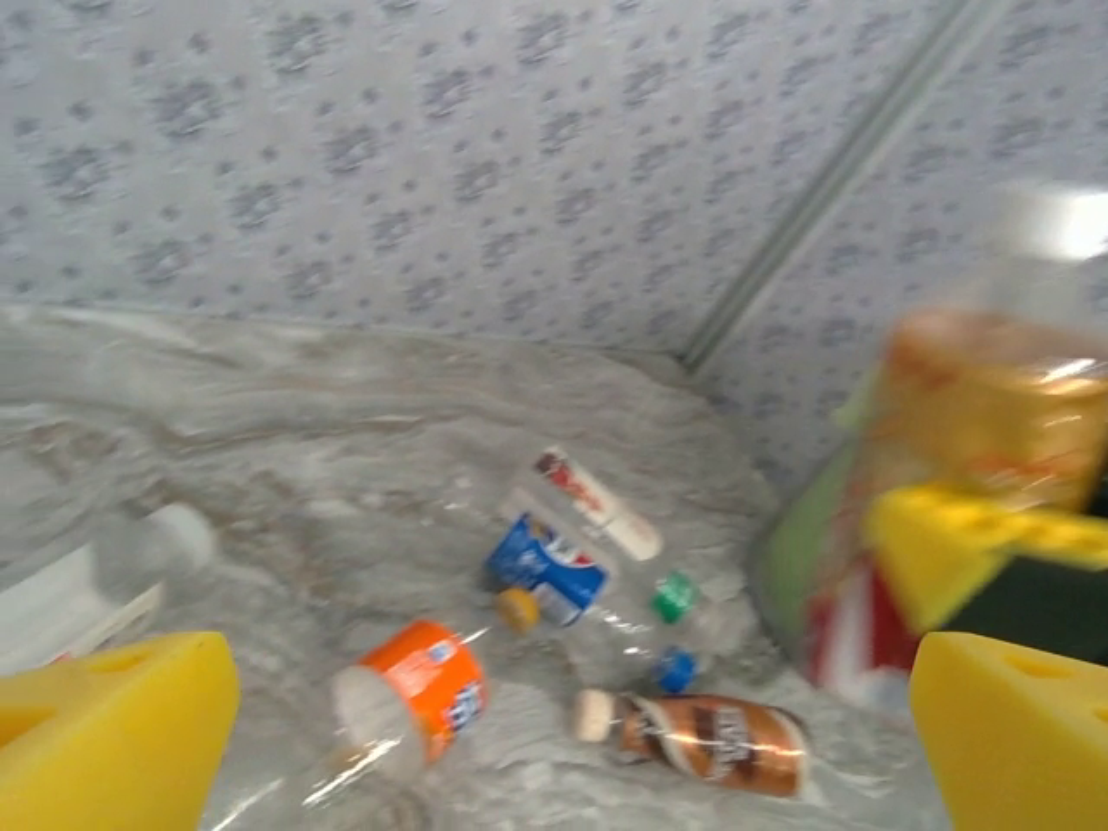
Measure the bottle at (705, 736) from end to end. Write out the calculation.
Real size ≈ 16.4 cm
Opposite edges: (574, 707), (809, 760)
Apparent size = sqrt((809 - 574)^2 + (760 - 707)^2) = 241 px
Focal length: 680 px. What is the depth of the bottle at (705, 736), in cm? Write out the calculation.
Distance from the camera = focal length * real size / apparent size = 680 * 16.4 / 241 = 46.3 cm
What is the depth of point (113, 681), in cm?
7.5
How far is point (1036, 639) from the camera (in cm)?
18.6
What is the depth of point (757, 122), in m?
0.71
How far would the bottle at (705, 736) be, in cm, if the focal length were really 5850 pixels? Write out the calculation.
Distance from the camera = focal length * real size / apparent size = 5850 * 16.4 / 241 = 398.1 cm
